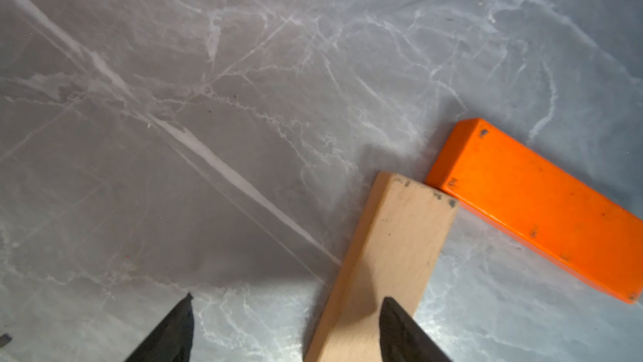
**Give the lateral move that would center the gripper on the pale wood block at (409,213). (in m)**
0.05 to the right

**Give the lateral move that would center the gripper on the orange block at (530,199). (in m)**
0.09 to the right

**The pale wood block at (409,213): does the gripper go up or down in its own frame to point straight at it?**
up

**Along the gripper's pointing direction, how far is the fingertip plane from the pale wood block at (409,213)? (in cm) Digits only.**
2

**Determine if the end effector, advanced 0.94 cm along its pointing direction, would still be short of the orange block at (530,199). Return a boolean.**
true

